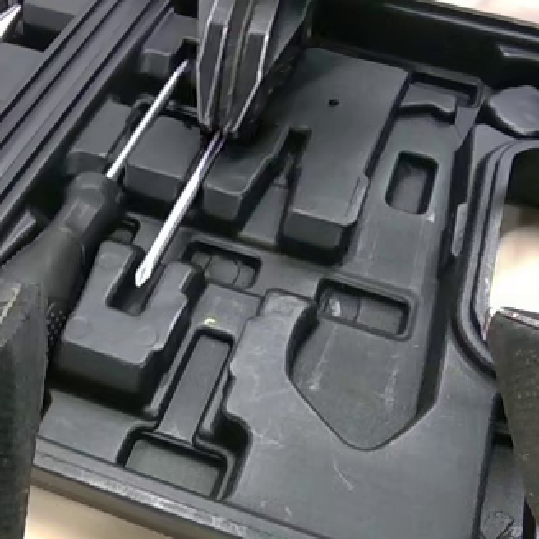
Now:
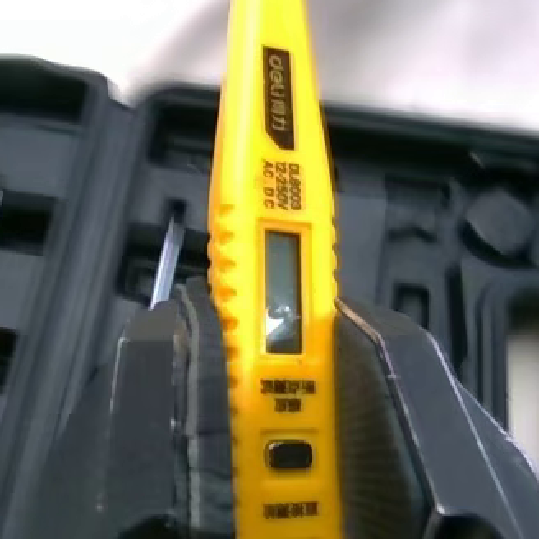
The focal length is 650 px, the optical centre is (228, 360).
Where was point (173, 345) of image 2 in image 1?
moved
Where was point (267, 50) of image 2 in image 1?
out of view
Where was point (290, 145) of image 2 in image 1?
moved
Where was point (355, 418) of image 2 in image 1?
on the gripper
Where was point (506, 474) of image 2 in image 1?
on the gripper
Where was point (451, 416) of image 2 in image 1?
on the gripper
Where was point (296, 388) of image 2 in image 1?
out of view
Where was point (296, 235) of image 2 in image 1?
out of view
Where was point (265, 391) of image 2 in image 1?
out of view
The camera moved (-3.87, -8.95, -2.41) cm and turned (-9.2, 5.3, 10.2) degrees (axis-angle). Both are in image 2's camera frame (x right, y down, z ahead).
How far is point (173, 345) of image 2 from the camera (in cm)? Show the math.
Same point in image 1: it moved, so can't triangulate
Depth by eye ≈ 7.5 cm
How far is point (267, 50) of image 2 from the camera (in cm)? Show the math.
Same point in image 1: out of view, so can't triangulate
Depth by eye ≈ 10.0 cm
